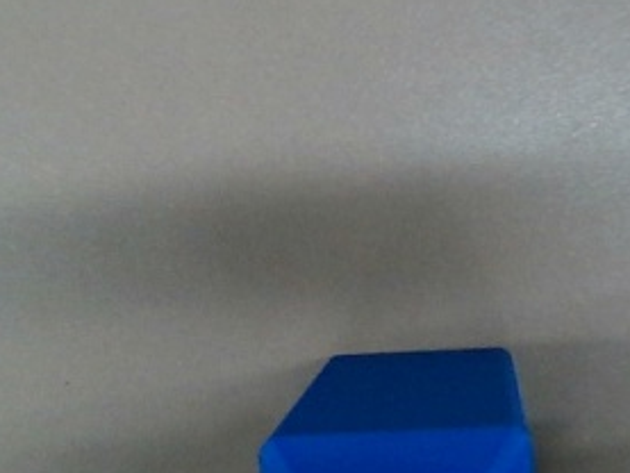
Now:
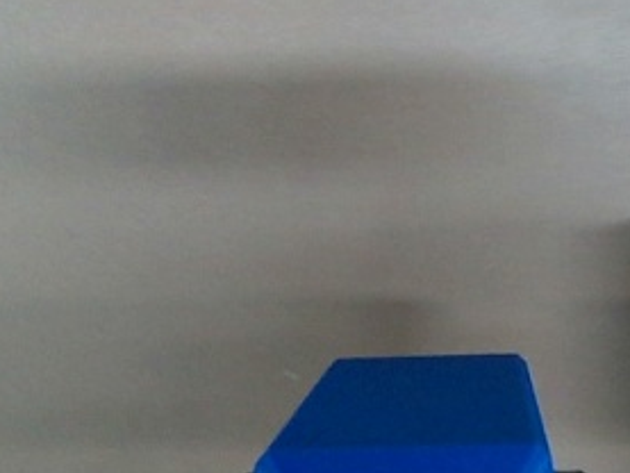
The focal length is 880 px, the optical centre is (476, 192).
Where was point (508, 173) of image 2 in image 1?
[603, 236]
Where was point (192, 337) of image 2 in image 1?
out of view
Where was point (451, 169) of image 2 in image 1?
[532, 240]
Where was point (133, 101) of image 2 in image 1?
[130, 208]
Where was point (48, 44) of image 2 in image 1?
[21, 153]
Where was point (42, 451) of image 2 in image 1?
out of view
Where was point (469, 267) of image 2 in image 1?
[571, 359]
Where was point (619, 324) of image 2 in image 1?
out of view
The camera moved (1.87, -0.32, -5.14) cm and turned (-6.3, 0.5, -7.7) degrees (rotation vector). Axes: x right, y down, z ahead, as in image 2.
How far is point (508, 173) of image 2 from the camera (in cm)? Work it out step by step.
Match in image 1: (603, 236)
Lens distortion: small
Without the rotation = (603, 236) rotated by (6.3, -0.5, 7.7) degrees = (595, 156)
Parallax in x = 595 - 508 = 87 px
Pixels from centre = 595 - 476 = 119 px
Depth = (focal length * move right - pixels from centre * move ahead) / parallax = (880 * 1.87 - 119 * (-5.14)) / 87 = (1645.6 - (-611.66)) / 87 = 2257.26 / 87 = 25.9 cm
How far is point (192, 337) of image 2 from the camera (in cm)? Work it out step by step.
Match in image 1: out of view, so can't triangulate
Depth ~ 26.4 cm
